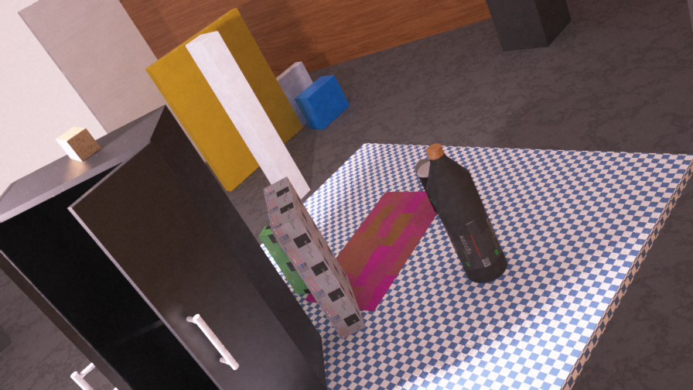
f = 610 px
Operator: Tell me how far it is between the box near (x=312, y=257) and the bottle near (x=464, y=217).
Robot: 0.303 m
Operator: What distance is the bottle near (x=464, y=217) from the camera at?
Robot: 1.163 m
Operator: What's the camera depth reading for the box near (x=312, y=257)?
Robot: 1.197 m
